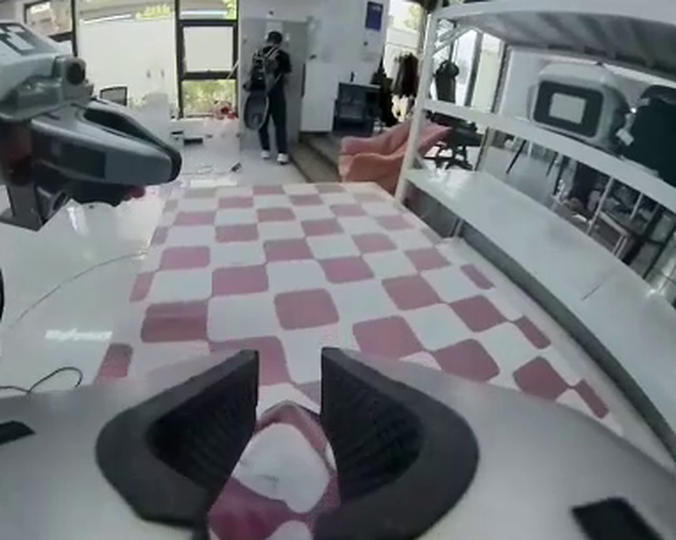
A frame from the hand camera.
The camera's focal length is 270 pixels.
### distance camera the person near (270, 90)
262.8 cm

### Can you measure the spot at pixel (119, 115) to the person near (270, 90)?
324.7 cm

### Depth check: which is nearer the camera, the spot at pixel (394, 226) or the spot at pixel (177, 226)?
The spot at pixel (177, 226)

### Work out how far the spot at pixel (413, 76) is from the camera's viewpoint.
388.8 cm

### Between the spot at pixel (311, 80) and the spot at pixel (452, 263), which is at greater depth?
The spot at pixel (311, 80)

### Judging by depth only, is the spot at pixel (119, 115) nearer to the viewer than the spot at pixel (442, 330)? (Y/N)
Y

### Based on this photo, what's the distance between the spot at pixel (442, 330) and the spot at pixel (413, 76)?
503.3 cm

### how far is the spot at pixel (452, 263) from the spot at pixel (177, 226) in real life
55.5 cm

